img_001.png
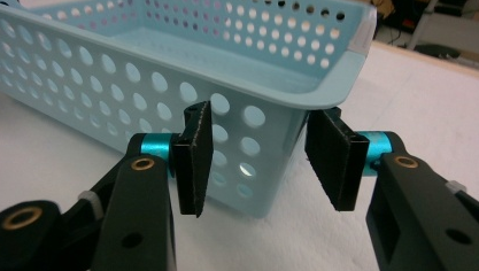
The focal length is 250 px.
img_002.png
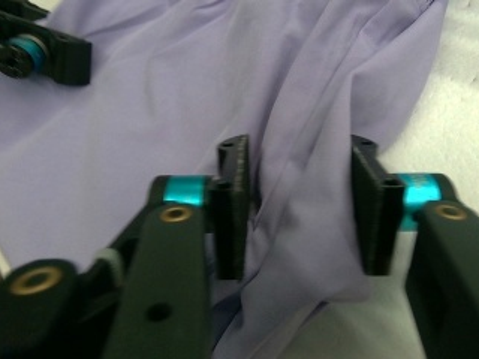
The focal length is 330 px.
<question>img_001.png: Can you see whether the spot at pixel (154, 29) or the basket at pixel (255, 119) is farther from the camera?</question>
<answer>the spot at pixel (154, 29)</answer>
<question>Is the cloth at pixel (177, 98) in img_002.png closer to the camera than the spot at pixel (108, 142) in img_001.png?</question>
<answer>yep</answer>
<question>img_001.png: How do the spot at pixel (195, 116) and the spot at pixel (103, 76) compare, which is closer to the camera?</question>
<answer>the spot at pixel (195, 116)</answer>
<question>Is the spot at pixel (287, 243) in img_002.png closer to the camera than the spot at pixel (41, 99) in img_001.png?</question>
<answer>yep</answer>
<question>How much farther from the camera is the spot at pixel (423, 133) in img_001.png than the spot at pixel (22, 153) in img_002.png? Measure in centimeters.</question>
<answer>5.6 centimeters</answer>
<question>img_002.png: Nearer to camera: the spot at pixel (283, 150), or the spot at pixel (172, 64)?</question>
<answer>the spot at pixel (283, 150)</answer>
